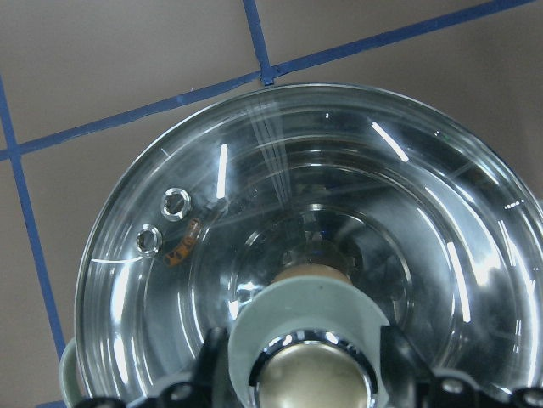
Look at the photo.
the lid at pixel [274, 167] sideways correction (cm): 1 to the left
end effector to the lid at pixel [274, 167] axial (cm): 7
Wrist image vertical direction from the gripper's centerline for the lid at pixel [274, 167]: up
